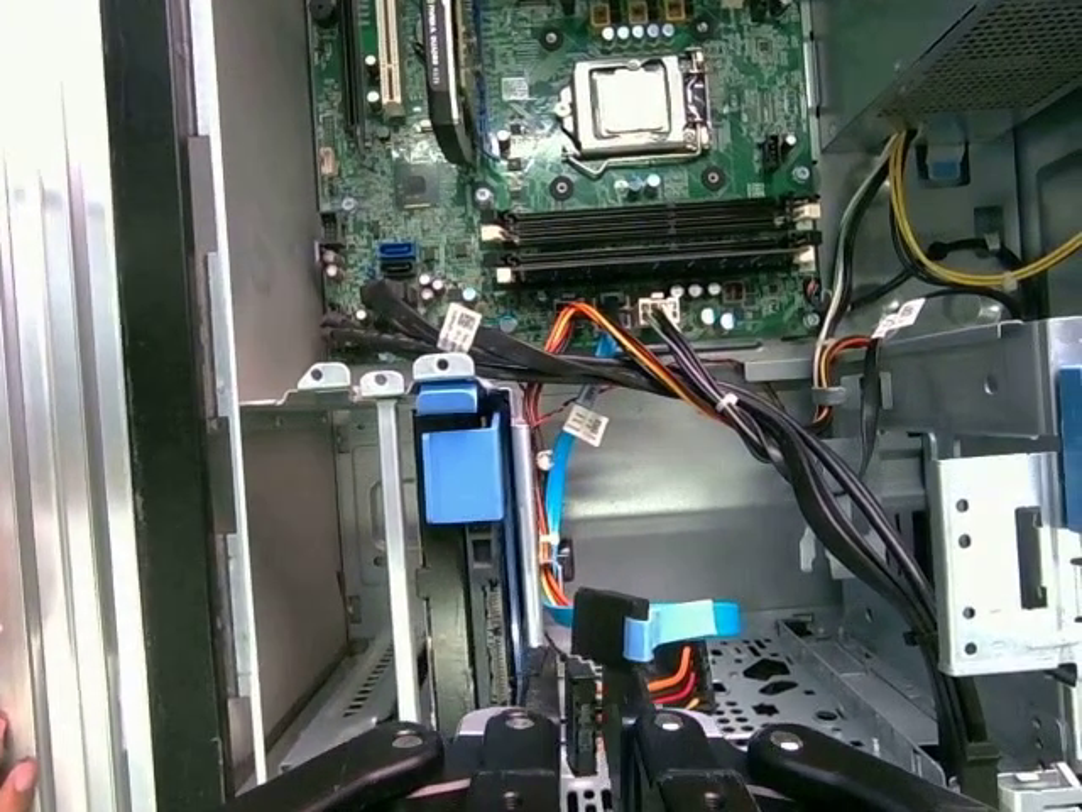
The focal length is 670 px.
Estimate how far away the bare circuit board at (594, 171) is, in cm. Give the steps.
Real size: about 24.3 cm
Edges: (318, 171), (814, 171)
Apparent size = 814 - 318 = 496 px
Depth = focal length * real size / apparent size = 670 * 24.3 / 496 = 32.8 cm
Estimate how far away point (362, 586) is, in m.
0.343
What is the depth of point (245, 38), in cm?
25.0
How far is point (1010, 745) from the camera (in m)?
0.210
